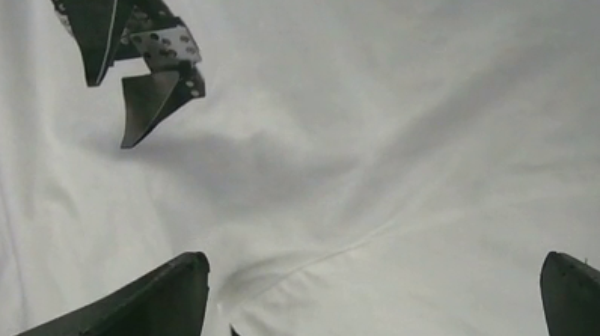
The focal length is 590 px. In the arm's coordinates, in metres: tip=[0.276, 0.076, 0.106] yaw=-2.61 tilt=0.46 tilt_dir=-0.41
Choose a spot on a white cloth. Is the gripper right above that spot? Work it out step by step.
White cloth: at (492, 42)
Going straight down, the gripper lands at: (446, 123)
Offset right in the picture ≈ 0.015 m
Offset up in the picture ≈ 0.034 m
Picture right, in the arm's axes = (cos(yaw), sin(yaw)) = (cos(-2.61), sin(-2.61)) = (-0.862, -0.507)
Picture up, in the arm's axes = (-sin(yaw), cos(yaw)) = (0.507, -0.862)
Move = offset right · picture right + offset up · picture up = 0.015 · (-0.862, -0.507) + 0.034 · (0.507, -0.862) = (0.004, -0.037) m
Goal = tip + move = (0.276, 0.076) + (0.004, -0.037) = (0.280, 0.039) m
Length of the move = √(0.004² + (-0.037)²) = 0.037 m
Lined up (within 0.02 m)? 0.037 ≥ 0.02, so no
